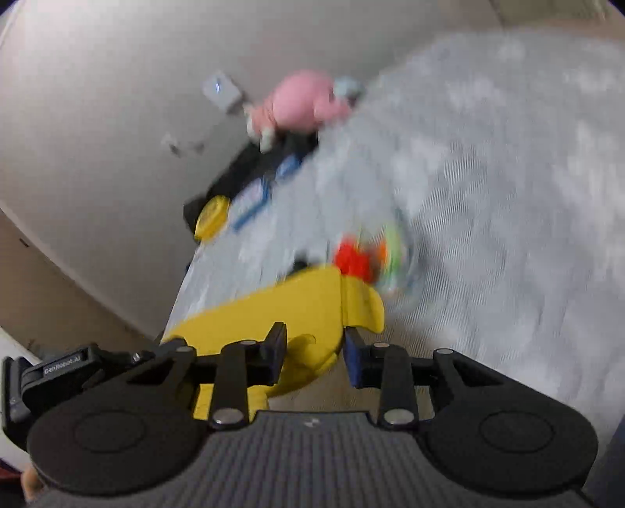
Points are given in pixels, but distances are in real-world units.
The segment joining the point at (222, 365) and the point at (271, 40) has a length of 137 cm.
The camera depth at the point at (127, 389) is 6 cm.
From the camera's viewpoint, the farther of the point at (560, 224) and the point at (319, 240) is the point at (319, 240).
From the lens, the point at (306, 199) is about 65 cm away.
As the crow flies, the point at (127, 389) to the point at (197, 41) is 145 cm.
The z-distance from the camera to the point at (271, 40) is 99 cm.
The point at (222, 365) sits 8 cm from the camera.
